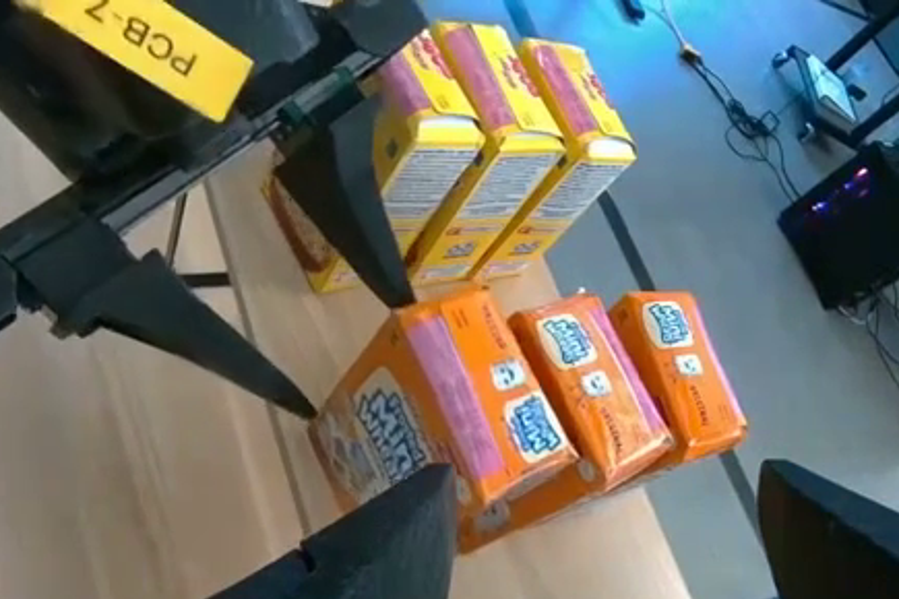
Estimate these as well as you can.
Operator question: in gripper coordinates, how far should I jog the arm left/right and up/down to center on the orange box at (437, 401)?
Shift 0.048 meters left and 0.030 meters down.
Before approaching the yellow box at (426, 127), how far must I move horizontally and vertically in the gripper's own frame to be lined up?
It's 0.060 meters left and 0.053 meters up.
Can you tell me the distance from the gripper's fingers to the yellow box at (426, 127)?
Close to 0.200 meters.
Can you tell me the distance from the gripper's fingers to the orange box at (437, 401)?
Close to 0.118 meters.
